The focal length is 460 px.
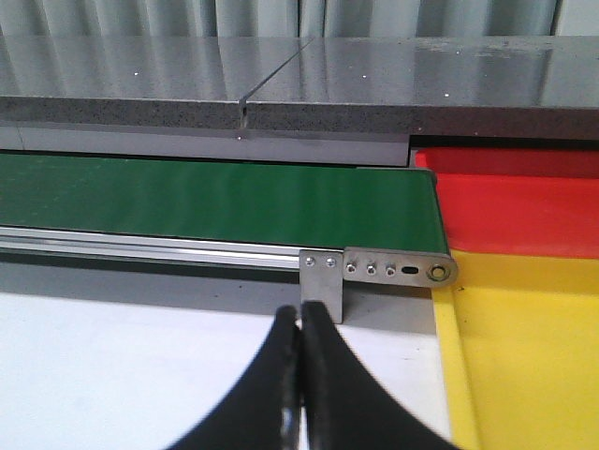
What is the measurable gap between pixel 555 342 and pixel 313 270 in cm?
18.5

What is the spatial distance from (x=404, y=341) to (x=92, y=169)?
0.357m

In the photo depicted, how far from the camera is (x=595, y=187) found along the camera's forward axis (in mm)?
565

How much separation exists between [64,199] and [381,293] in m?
0.299

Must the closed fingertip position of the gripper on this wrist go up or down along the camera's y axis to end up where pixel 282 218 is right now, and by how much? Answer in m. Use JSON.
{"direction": "up", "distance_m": 0.028}

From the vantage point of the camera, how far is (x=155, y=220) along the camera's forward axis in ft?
1.260

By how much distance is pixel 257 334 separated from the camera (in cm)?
36.3

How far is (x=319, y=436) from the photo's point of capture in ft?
0.228

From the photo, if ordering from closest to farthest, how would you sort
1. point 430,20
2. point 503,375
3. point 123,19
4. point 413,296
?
point 503,375
point 413,296
point 430,20
point 123,19

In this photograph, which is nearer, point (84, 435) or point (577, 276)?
point (84, 435)

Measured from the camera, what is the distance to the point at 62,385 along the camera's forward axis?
1.068ft

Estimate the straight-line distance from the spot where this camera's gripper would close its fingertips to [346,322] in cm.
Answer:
26.4

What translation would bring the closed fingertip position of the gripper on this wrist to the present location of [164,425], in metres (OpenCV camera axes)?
(-0.087, 0.102, 0.178)

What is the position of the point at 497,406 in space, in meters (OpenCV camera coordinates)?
(0.128, 0.122, 0.296)

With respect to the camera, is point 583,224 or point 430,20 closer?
point 583,224

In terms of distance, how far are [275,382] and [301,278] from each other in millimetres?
276

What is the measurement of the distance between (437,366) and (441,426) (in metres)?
0.049

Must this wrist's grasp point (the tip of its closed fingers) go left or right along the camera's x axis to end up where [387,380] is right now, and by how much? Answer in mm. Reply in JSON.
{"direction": "right", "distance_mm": 60}

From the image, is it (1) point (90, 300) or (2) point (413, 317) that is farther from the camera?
(1) point (90, 300)

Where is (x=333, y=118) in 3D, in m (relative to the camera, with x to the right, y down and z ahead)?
(0.049, -0.125, 0.603)

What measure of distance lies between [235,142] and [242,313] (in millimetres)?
335

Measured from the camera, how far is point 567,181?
584 mm

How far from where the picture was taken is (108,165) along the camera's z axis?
0.496 meters

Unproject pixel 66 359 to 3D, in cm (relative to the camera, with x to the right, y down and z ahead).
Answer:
(-17.1, 10.8, 34.7)

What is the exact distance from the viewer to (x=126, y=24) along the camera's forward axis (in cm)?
132.4

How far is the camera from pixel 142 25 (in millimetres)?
1325

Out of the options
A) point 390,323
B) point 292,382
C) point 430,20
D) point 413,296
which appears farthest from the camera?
point 430,20
